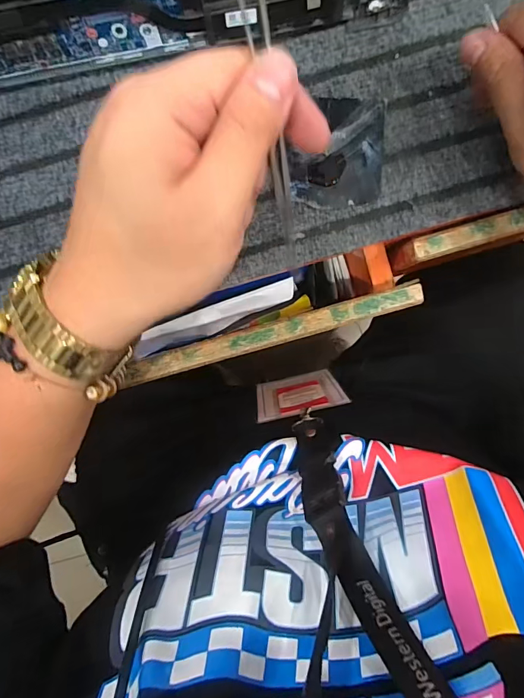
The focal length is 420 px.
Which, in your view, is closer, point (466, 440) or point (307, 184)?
point (307, 184)

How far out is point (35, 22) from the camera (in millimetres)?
263

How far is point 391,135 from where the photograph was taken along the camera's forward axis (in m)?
0.308

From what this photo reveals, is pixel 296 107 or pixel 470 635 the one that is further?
pixel 470 635

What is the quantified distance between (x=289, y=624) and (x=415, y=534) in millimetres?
102

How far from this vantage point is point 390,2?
0.943 ft

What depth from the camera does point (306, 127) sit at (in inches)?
7.40

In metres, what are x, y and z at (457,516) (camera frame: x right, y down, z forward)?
(0.135, 0.115, 0.287)

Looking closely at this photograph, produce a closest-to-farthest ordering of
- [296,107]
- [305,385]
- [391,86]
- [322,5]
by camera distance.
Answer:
[296,107], [322,5], [391,86], [305,385]

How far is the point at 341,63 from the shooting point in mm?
306

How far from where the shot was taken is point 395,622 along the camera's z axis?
0.231 metres

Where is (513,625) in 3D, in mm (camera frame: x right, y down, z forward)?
(129, 142, 215)

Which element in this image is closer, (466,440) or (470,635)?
(470,635)

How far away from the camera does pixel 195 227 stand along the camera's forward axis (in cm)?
16.0

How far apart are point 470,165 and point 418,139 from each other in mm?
43

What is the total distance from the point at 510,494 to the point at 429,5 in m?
0.356

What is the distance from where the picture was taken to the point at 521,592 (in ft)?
0.755

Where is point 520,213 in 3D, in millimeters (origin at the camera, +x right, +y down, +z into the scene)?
(194, -102, 314)

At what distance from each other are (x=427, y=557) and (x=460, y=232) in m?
0.228

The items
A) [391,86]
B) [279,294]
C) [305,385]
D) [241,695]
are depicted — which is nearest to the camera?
[241,695]

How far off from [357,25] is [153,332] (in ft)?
0.945

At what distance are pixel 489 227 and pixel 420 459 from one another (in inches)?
7.33

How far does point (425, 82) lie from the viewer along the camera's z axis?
307 millimetres
